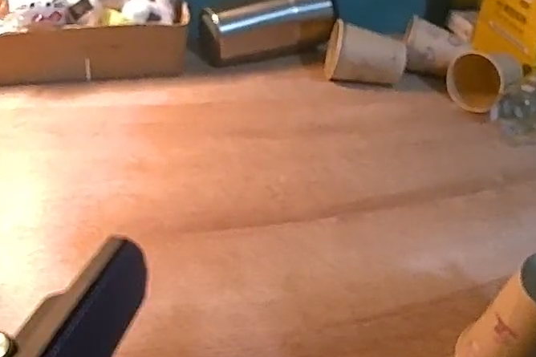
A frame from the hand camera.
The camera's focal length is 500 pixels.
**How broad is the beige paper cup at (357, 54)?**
5.7cm.

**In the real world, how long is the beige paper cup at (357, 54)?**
9.0cm.

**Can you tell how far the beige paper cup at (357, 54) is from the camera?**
54.5cm.

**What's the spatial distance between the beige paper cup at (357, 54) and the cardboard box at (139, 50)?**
23.7cm.

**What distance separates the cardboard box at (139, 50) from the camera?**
48.7cm.

